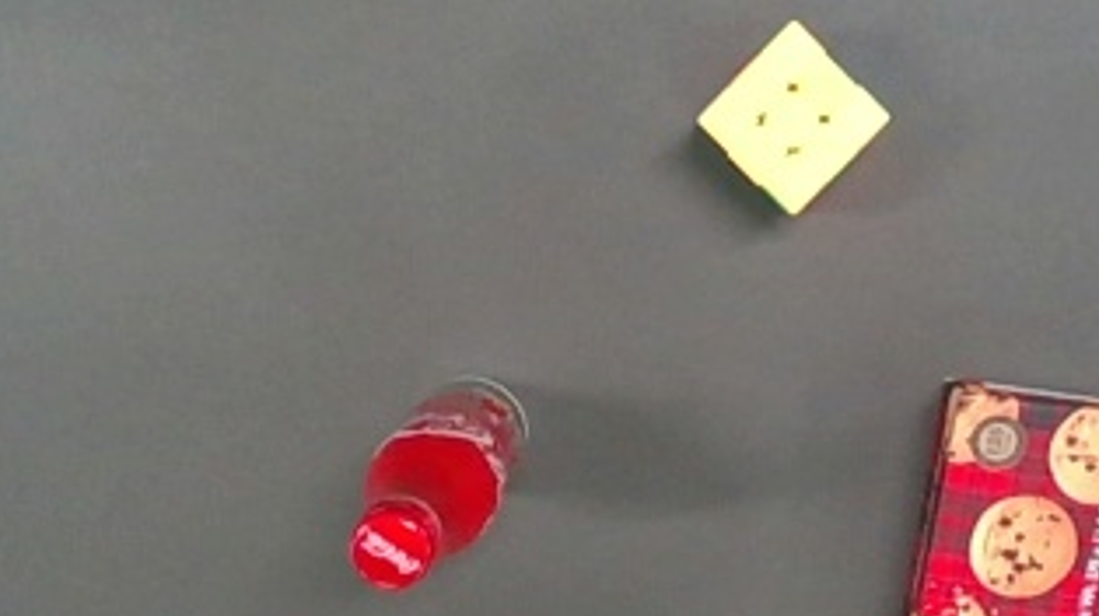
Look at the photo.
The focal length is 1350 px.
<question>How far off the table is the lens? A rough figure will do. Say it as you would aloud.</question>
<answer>six hundred seventeen millimetres</answer>
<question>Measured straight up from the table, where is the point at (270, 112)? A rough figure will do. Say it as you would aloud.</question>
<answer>zero millimetres</answer>
